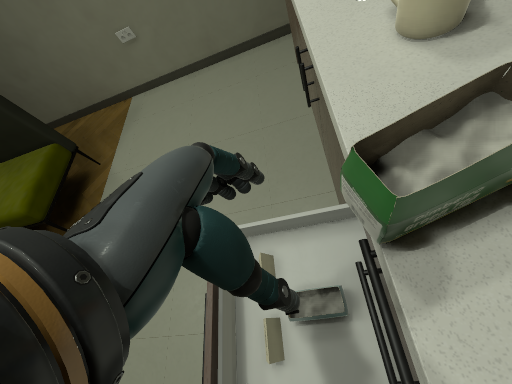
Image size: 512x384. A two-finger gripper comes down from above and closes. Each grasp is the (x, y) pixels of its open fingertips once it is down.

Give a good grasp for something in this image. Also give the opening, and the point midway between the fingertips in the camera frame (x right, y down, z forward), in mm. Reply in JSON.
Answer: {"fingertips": [[260, 338], [285, 332]], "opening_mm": 65, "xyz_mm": [41, 350, 560]}

